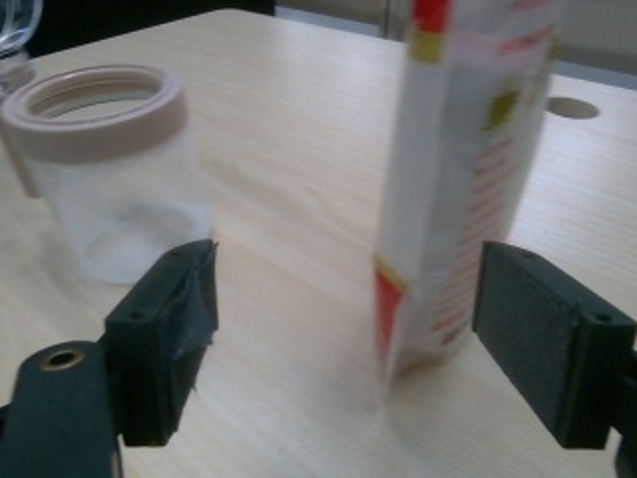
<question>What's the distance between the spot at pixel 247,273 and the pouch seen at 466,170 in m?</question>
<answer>Approx. 0.146 metres</answer>
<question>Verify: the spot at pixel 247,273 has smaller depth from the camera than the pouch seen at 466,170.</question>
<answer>No</answer>
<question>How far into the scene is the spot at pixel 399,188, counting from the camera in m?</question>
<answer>Approx. 0.127 metres</answer>
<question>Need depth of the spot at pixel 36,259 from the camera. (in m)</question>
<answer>Approx. 0.247 metres</answer>
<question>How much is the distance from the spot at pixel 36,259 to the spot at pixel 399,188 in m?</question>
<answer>Approx. 0.225 metres</answer>
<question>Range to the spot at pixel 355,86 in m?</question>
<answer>Approx. 0.438 metres</answer>
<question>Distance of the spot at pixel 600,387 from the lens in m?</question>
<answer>Approx. 0.072 metres</answer>
